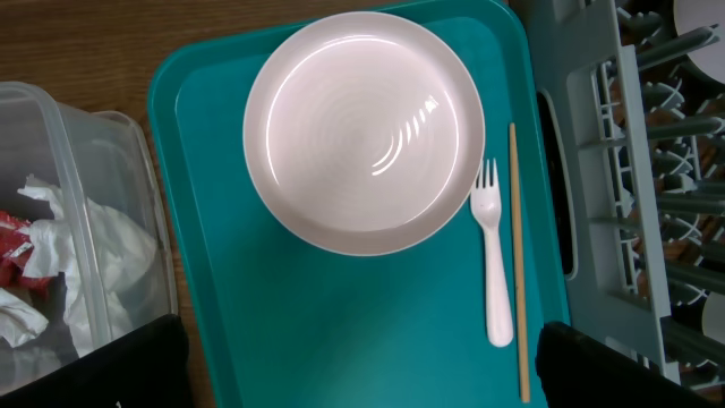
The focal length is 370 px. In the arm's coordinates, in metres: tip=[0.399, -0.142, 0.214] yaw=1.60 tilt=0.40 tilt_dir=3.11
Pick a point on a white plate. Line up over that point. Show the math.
White plate: pixel (364, 115)
Spot straight below the gripper: (355, 231)
Error right in the picture ≈ 0.006 m
Error up in the picture ≈ 0.094 m
Picture right, in the arm's axes = (cos(yaw), sin(yaw)) = (cos(1.60), sin(1.60)) = (-0.029, 1.000)
Picture up, in the arm's axes = (-sin(yaw), cos(yaw)) = (-1.000, -0.029)
Move = error right × picture right + error up × picture up = 0.006 × (-0.029, 1.000) + 0.094 × (-1.000, -0.029) = (-0.094, 0.003) m
Target = tip + move = (0.399, -0.142) + (-0.094, 0.003) = (0.305, -0.139) m
Distance to move = √((-0.094)² + 0.003²) = 0.094 m
Lined up already (within 0.02 m)? 0.094 ≥ 0.02, so no
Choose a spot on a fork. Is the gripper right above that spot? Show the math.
Fork: pixel (484, 193)
Spot straight below the gripper: (355, 231)
Error right in the picture ≈ 0.105 m
Error up in the picture ≈ 0.032 m
Picture right, in the arm's axes = (cos(yaw), sin(yaw)) = (cos(1.60), sin(1.60)) = (-0.029, 1.000)
Picture up, in the arm's axes = (-sin(yaw), cos(yaw)) = (-1.000, -0.029)
Move = error right × picture right + error up × picture up = 0.105 × (-0.029, 1.000) + 0.032 × (-1.000, -0.029) = (-0.035, 0.104) m
Target = tip + move = (0.399, -0.142) + (-0.035, 0.104) = (0.364, -0.038) m
Distance to move = √((-0.035)² + 0.104²) = 0.110 m
Lined up (within 0.02 m)? 0.110 ≥ 0.02, so no
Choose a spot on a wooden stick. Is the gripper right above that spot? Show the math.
Wooden stick: pixel (522, 338)
Spot straight below the gripper: (355, 231)
Error right in the picture ≈ 0.145 m
Error up in the picture ≈ -0.092 m
Picture right, in the arm's axes = (cos(yaw), sin(yaw)) = (cos(1.60), sin(1.60)) = (-0.029, 1.000)
Picture up, in the arm's axes = (-sin(yaw), cos(yaw)) = (-1.000, -0.029)
Move = error right × picture right + error up × picture up = 0.145 × (-0.029, 1.000) + (-0.092) × (-1.000, -0.029) = (0.088, 0.148) m
Target = tip + move = (0.399, -0.142) + (0.088, 0.148) = (0.487, 0.006) m
Distance to move = √(0.088² + 0.148²) = 0.172 m
Lined up (within 0.02 m)? 0.172 ≥ 0.02, so no
